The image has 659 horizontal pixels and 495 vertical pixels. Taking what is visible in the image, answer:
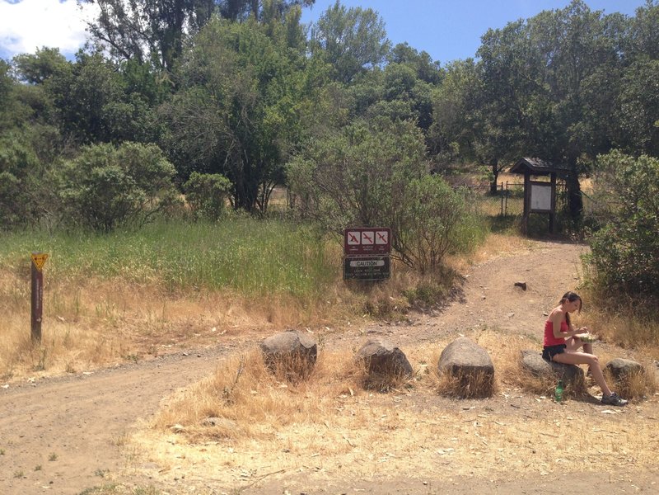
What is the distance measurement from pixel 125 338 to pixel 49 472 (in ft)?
13.7

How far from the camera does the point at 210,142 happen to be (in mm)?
21141

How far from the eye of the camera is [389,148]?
12.5 meters

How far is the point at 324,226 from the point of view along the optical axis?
12977mm

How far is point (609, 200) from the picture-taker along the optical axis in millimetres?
10977

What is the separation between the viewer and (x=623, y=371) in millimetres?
7152

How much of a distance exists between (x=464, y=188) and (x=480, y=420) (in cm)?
916

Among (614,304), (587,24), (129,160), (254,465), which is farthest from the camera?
(587,24)

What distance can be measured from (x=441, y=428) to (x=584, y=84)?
56.0 ft

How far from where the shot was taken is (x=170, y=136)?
71.9 feet

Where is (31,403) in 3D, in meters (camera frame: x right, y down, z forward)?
(-3.12, 1.63, 6.36)

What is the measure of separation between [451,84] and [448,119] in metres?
2.61

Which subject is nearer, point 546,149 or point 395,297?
point 395,297

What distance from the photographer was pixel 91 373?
7523mm

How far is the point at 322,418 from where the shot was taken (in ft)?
19.9

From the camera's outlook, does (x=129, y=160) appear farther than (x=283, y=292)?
Yes

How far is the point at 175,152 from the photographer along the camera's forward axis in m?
22.2

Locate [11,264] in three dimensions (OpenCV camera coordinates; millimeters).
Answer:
(-6046, 321, 11516)

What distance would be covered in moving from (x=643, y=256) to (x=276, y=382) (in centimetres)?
693

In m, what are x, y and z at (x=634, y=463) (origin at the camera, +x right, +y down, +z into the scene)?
(2.58, 1.82, 5.13)

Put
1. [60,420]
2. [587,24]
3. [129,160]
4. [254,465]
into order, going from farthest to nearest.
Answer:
[587,24] > [129,160] > [60,420] > [254,465]

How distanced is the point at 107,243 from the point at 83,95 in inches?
488

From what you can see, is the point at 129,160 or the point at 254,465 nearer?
the point at 254,465
